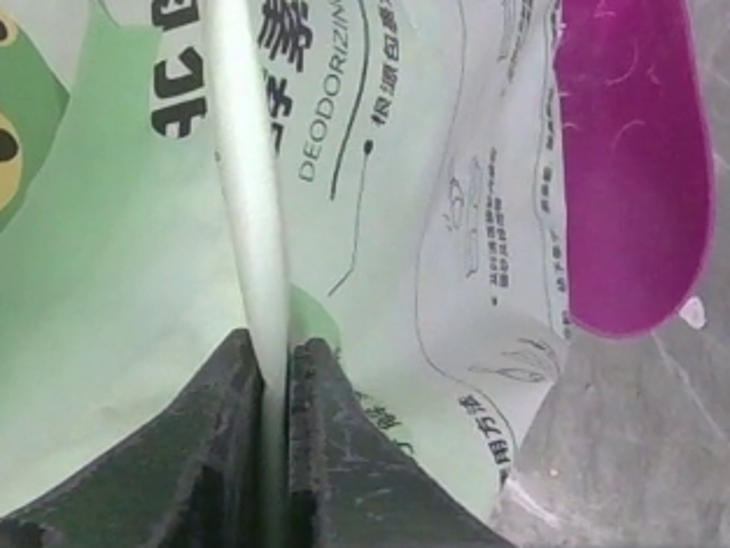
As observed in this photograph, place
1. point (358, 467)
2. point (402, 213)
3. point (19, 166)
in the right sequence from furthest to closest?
1. point (19, 166)
2. point (402, 213)
3. point (358, 467)

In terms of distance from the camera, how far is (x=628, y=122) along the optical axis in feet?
0.97

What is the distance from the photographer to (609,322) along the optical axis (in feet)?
0.91

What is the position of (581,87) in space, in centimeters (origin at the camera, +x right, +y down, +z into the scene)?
(6.4, -5.6, 30.1)

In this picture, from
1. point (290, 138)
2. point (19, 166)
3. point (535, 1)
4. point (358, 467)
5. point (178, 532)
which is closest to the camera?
point (178, 532)

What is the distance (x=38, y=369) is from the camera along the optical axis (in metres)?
0.17

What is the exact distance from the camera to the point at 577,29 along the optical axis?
305 millimetres

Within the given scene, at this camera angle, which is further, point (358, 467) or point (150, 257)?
point (150, 257)

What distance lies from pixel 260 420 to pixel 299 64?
5.6cm

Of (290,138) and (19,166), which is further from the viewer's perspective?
(19,166)

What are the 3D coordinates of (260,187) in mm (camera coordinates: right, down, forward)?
(-14, -12, 135)

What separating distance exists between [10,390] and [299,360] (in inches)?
2.58

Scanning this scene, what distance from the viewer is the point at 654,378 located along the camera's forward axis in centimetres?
32.8

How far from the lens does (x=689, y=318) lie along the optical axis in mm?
331

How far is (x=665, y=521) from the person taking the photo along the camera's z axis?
1.063ft

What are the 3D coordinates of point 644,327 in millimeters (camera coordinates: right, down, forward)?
(75, 14, 275)

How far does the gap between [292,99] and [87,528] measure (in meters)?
0.09

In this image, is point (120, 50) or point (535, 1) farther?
point (535, 1)

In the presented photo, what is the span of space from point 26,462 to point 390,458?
0.305ft

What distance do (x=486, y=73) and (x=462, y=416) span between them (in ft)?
0.23

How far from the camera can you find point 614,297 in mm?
279

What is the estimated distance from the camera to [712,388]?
1.083ft

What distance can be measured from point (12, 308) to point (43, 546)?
0.355 feet
